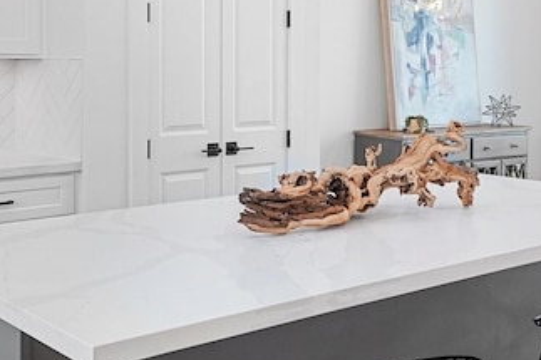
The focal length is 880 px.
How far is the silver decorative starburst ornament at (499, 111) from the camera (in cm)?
646.1
